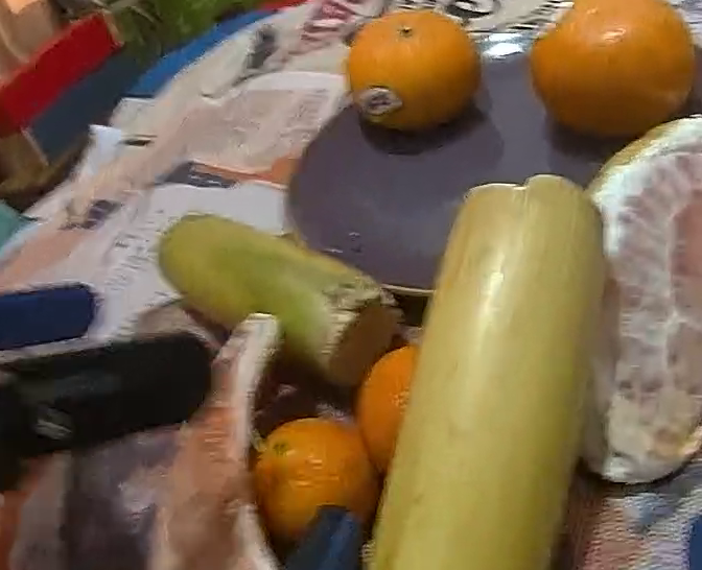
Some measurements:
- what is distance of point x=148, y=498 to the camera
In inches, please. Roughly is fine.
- Approximately 7 inches.
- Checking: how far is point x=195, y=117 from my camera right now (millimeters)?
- That's 469 millimeters.
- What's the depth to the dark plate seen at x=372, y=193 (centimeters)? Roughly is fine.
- Its depth is about 27 centimeters.
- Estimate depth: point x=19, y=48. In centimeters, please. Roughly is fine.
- 158 centimeters or so.
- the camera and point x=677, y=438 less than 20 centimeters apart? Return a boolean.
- True
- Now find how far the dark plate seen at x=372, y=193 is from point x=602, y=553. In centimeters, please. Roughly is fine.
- 18 centimeters or so.
